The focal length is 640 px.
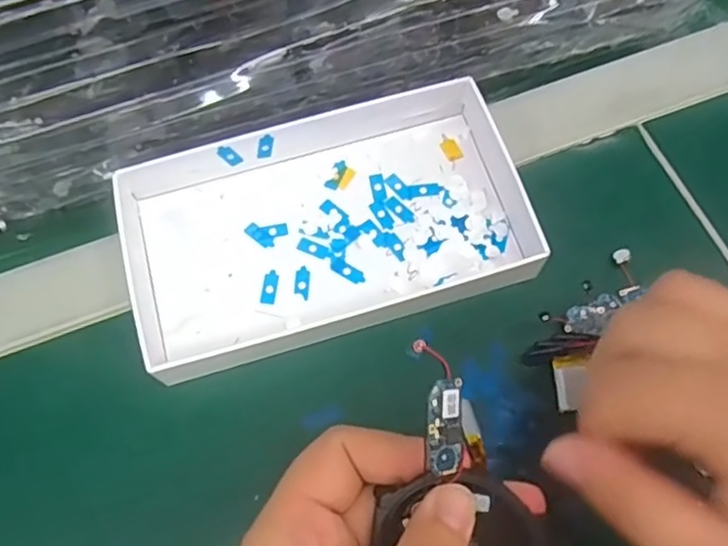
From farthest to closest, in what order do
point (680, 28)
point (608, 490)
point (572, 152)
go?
point (680, 28) > point (572, 152) > point (608, 490)

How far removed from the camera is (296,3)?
0.273m

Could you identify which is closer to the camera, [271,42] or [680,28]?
[271,42]

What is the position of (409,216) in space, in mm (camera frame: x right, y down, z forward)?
(22, -27, 307)

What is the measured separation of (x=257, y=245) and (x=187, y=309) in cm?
4.4

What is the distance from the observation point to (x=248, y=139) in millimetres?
304

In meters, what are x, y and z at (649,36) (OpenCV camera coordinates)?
(0.153, -0.127, 0.344)

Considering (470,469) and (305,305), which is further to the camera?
(305,305)

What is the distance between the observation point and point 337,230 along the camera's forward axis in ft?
0.998

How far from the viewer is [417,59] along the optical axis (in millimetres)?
317

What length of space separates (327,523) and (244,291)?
0.436 ft

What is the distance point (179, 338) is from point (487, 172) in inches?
6.50

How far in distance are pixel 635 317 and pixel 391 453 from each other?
89 mm

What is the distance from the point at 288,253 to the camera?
0.302 m

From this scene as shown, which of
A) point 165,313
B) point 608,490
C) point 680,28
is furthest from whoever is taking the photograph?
point 680,28

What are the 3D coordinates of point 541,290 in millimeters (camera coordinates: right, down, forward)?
(81, 8, 293)

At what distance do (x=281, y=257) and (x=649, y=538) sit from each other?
189 mm

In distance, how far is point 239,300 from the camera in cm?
29.4

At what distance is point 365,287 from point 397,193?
51mm

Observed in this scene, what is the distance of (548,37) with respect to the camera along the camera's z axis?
33.4cm

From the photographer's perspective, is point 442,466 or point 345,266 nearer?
point 442,466

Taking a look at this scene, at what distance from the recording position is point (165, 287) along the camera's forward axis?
29.7 centimetres

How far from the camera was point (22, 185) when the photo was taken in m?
0.305
